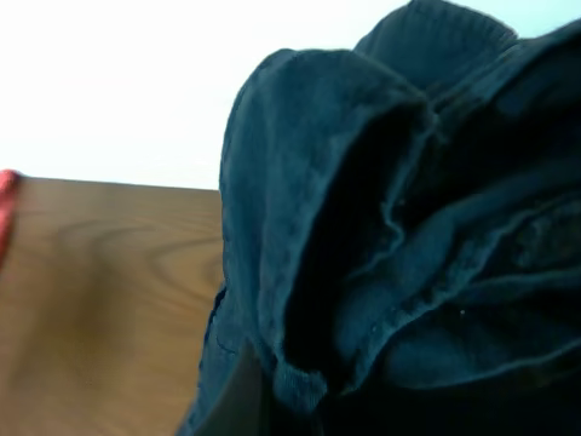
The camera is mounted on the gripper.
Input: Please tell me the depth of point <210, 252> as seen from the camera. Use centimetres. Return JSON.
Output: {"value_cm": 46.1}
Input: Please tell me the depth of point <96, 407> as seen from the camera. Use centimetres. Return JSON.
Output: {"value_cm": 40.0}
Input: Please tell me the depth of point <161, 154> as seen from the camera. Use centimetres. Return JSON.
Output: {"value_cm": 48.3}
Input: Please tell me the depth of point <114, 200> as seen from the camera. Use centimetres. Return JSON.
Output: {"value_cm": 58.4}
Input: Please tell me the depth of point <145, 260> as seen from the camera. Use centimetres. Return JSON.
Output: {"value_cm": 49.1}
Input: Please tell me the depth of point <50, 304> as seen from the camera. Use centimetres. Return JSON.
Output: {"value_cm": 50.8}
